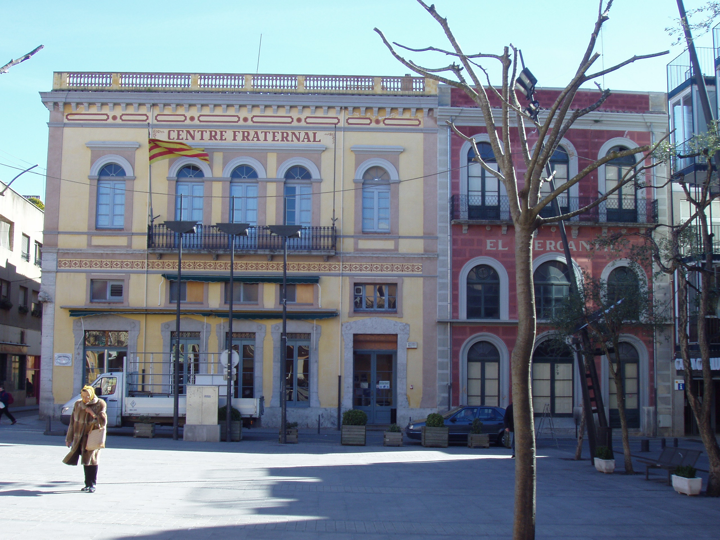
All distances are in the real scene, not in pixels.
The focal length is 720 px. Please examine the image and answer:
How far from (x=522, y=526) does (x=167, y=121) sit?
923 inches

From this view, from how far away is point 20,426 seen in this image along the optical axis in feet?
80.4

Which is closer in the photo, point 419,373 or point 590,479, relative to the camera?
point 590,479

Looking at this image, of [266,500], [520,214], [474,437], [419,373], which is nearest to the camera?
[520,214]

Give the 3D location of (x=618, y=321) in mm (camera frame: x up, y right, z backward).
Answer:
(-1196, 5997, -16594)

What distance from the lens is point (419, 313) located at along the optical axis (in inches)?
1047

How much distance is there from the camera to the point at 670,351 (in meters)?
27.0

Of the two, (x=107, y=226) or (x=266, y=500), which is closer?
(x=266, y=500)

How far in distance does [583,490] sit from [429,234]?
14263 mm

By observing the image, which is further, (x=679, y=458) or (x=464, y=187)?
(x=464, y=187)

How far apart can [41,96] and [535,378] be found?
2127 centimetres

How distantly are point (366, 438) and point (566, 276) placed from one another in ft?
32.8

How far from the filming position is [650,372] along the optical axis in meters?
26.8

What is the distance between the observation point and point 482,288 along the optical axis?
2689cm

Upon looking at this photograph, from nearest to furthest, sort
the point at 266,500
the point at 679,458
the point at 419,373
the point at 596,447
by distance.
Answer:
the point at 266,500, the point at 679,458, the point at 596,447, the point at 419,373

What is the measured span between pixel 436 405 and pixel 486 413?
332 centimetres

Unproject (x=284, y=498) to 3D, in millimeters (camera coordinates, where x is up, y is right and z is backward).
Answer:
(-3768, -1250, -11812)

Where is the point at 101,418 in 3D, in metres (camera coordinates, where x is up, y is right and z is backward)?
(-2.37, -4.13, -11.43)

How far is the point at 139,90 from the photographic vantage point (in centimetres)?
2700

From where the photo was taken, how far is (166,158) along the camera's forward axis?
26.0 metres

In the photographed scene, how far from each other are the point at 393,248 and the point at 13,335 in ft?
73.2

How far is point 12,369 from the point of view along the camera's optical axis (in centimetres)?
3731

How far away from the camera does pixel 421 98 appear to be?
27.4 metres
